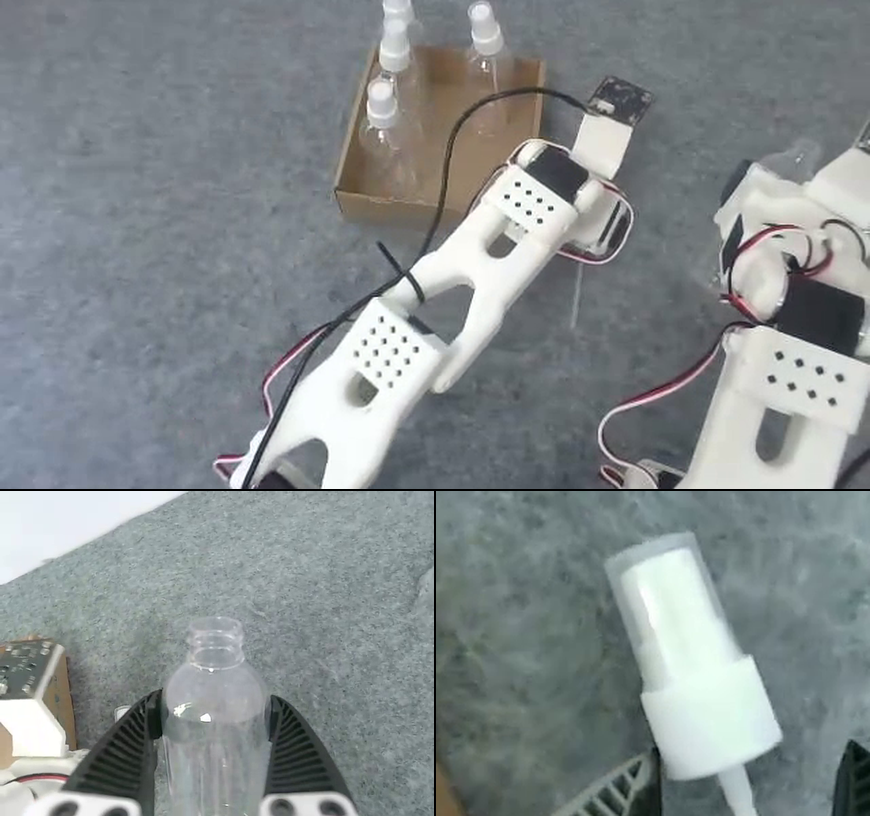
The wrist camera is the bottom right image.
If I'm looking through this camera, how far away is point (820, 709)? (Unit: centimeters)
14.6 cm

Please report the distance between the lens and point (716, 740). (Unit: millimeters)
122 mm

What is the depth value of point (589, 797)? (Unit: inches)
4.5 in

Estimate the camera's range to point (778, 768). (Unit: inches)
5.8 in

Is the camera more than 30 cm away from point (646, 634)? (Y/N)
N

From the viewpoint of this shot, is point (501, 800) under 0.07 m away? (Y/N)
N

